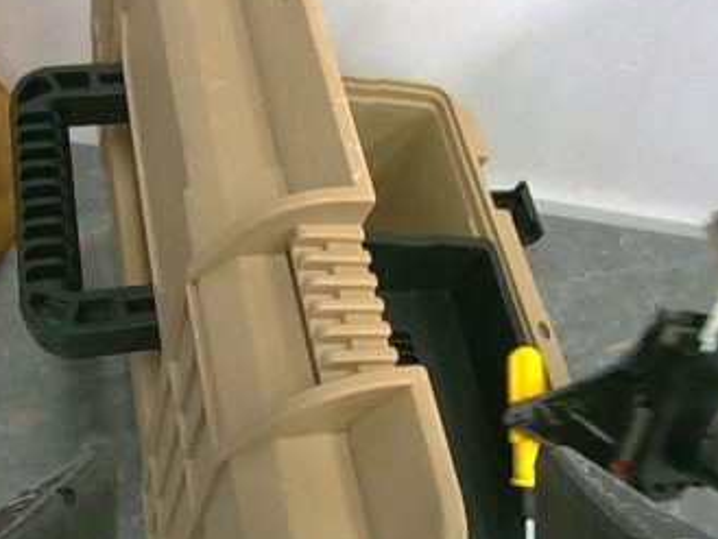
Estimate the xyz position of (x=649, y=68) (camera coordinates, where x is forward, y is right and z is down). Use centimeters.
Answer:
(82.9, 27.2, -18.6)

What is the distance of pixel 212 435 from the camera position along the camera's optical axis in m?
0.22

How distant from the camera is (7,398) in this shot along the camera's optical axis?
23.28 inches

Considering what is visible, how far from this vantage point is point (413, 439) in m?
0.20

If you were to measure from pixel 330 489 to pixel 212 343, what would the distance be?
0.05 m

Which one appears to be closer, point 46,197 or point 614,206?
point 46,197

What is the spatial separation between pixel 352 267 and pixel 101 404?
17.23 inches

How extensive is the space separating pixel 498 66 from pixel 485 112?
0.183 feet

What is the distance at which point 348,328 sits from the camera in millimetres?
218

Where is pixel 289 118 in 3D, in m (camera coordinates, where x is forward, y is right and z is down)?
(0.261, -0.021, -0.044)

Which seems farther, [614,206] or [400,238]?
[614,206]

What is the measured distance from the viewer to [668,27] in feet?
2.60

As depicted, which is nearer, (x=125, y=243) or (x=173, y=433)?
(x=173, y=433)

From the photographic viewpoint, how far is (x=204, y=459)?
0.24m

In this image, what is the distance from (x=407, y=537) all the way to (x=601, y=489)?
8.2cm

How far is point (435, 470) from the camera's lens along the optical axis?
0.19 metres

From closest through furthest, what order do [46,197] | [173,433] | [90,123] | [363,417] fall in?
[363,417]
[173,433]
[46,197]
[90,123]

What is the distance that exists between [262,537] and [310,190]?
0.09 m

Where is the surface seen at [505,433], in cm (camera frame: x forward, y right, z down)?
(56.3, 9.7, 10.9)

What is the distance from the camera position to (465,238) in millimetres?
602

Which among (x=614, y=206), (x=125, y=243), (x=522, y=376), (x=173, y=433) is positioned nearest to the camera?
(x=173, y=433)

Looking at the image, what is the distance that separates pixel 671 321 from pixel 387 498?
0.27 meters

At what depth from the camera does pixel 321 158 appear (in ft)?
0.80
